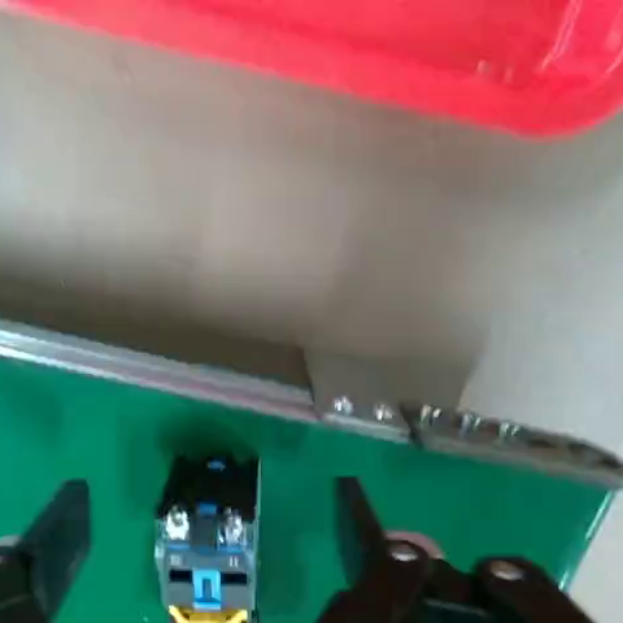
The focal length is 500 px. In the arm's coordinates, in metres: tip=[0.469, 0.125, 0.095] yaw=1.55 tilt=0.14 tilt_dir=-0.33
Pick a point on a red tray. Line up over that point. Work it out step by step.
Red tray: at (540, 68)
Going straight down, the gripper lands at: (222, 449)
Offset right in the image ≈ 0.124 m
Offset up in the image ≈ 0.136 m
Image right, in the arm's axes = (cos(yaw), sin(yaw)) = (cos(1.55), sin(1.55)) = (0.021, 1.000)
Image up, in the arm's axes = (-sin(yaw), cos(yaw)) = (-1.000, 0.021)
Move = offset right × image right + offset up × image up = 0.124 × (0.021, 1.000) + 0.136 × (-1.000, 0.021) = (-0.133, 0.127) m
New position = tip + move = (0.469, 0.125) + (-0.133, 0.127) = (0.336, 0.252) m
Length of the move = √((-0.133)² + 0.127²) = 0.184 m
Lined up to begin with (within 0.02 m)? 0.184 ≥ 0.02, so no
